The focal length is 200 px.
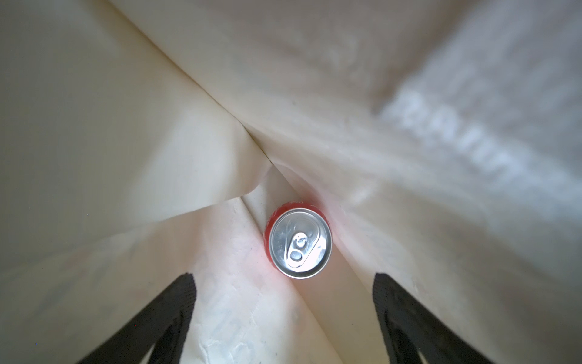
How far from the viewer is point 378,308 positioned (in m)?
0.092

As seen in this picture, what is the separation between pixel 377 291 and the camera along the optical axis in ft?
0.304

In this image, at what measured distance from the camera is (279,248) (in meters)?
0.177

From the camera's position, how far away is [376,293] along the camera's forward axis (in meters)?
0.095

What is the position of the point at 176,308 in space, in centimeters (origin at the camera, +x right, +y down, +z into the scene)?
(-4.4, 5.1, 8.1)

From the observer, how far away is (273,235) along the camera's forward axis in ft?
0.583

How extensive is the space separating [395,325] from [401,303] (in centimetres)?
1.4

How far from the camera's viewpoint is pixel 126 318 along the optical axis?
18.5cm

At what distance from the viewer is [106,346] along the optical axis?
58 mm

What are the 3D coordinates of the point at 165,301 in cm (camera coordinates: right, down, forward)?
(-4.5, 4.6, 7.6)

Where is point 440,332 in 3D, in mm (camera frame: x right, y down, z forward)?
(45, 45, 60)

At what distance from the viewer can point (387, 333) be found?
0.084m

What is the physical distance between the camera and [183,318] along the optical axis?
87mm
